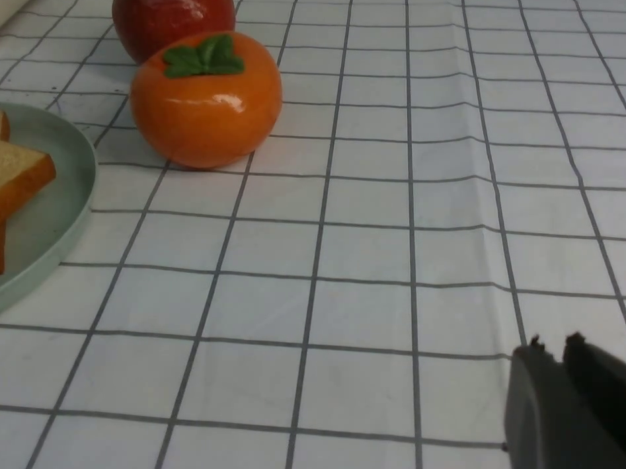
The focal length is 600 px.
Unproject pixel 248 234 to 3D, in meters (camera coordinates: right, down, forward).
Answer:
(-0.034, 0.000, 0.313)

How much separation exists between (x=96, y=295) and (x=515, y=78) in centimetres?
31.4

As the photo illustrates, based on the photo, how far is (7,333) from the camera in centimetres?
26.9

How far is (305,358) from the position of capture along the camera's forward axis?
256 millimetres

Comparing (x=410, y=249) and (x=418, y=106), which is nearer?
(x=410, y=249)

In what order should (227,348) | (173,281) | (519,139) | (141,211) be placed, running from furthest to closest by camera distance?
(519,139) → (141,211) → (173,281) → (227,348)

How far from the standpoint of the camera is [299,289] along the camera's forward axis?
28.4 centimetres

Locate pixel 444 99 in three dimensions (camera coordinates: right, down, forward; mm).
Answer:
(89, -91, 406)

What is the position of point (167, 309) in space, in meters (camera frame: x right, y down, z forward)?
(-0.067, 0.035, 0.277)

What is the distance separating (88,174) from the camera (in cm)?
33.3

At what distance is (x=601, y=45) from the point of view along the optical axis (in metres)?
0.46

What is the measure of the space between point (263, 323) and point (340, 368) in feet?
0.14

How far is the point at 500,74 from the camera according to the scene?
43.0 centimetres

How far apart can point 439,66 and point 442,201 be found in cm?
15.3

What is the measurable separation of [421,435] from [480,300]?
76 mm

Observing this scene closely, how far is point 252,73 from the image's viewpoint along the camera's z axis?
1.074ft

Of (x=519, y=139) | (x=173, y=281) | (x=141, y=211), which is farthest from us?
(x=519, y=139)

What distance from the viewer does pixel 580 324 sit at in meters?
0.27

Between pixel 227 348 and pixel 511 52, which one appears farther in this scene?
pixel 511 52

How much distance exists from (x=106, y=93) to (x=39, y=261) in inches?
7.28

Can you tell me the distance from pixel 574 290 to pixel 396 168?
0.12 m

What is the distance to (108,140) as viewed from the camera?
0.38 meters

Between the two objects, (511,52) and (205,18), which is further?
(511,52)
